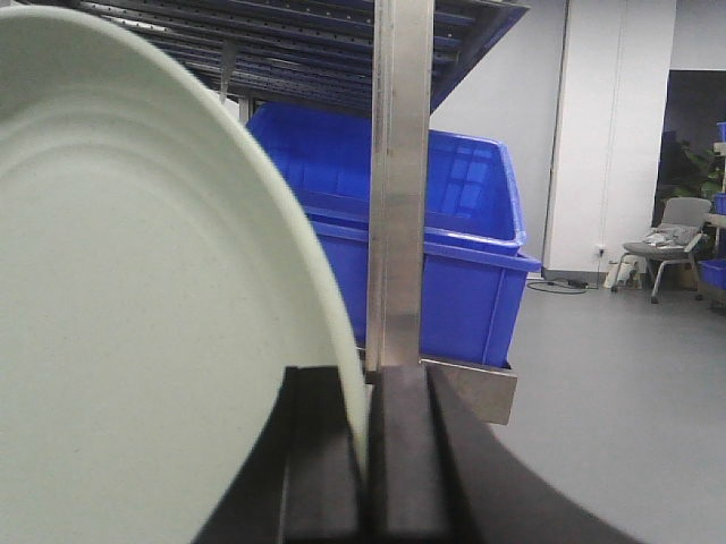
Question: How much extra distance from the camera does point x=419, y=75 have compared with point x=266, y=217? Give it in m.
Answer: 0.49 metres

Question: What's the as-the-crow-flies distance from point x=419, y=75 to point x=487, y=494? Give it in m.
Answer: 0.59 metres

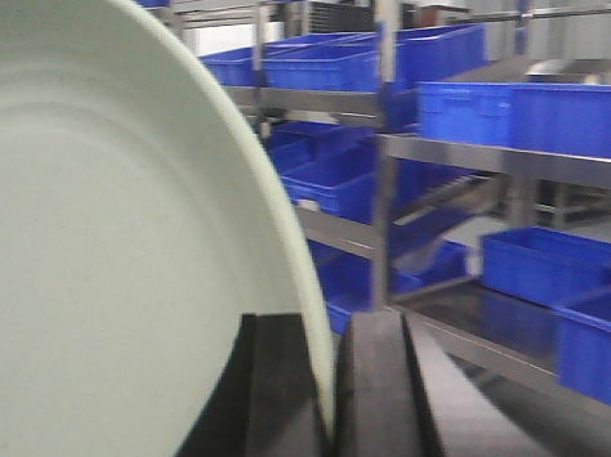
Question: How much extra distance from the camera does point x=36, y=215 have compared with point x=276, y=376? Give it in m.
Answer: 0.06 metres

Question: What's the as-the-crow-flies distance from point x=337, y=377 to point x=276, y=376? Give it in m.
Answer: 0.01 metres

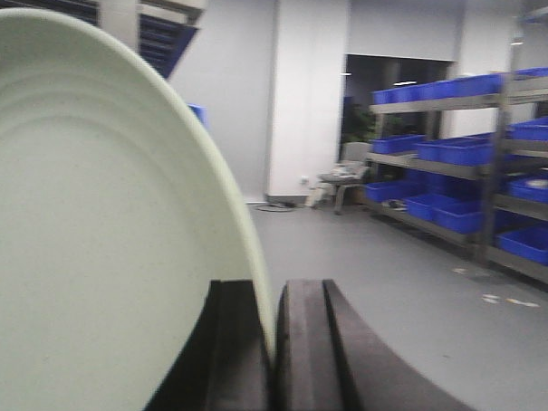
Question: How much extra distance from the camera does point x=123, y=313 have compared with point x=149, y=87? Give it in m.
Answer: 0.04 metres

Question: What's the as-the-crow-flies distance from point x=460, y=343 to point x=105, y=303? Give it in m.
Answer: 2.25 metres

